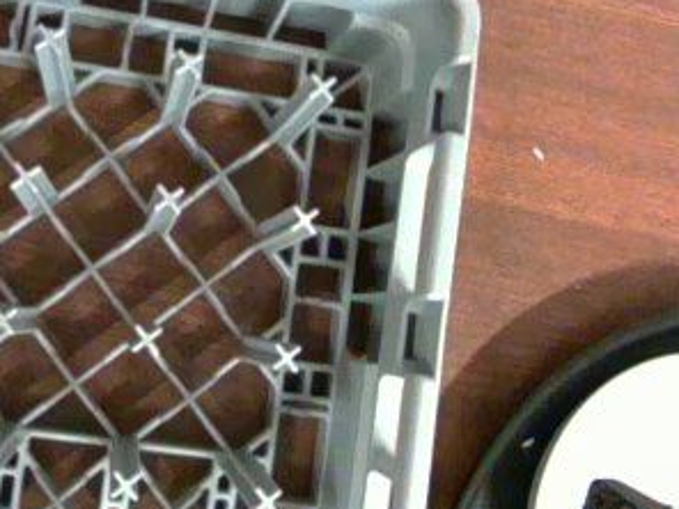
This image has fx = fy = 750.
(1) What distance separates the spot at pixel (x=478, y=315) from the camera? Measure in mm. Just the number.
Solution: 408
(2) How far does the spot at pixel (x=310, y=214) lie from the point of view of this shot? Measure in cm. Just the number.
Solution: 35.4
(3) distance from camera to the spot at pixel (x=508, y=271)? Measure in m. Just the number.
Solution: 0.415
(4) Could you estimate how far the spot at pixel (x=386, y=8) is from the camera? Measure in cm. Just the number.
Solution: 32.7
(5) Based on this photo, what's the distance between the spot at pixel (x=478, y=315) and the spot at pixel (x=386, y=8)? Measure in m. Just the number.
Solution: 0.168
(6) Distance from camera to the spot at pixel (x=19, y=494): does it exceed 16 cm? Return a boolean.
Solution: True
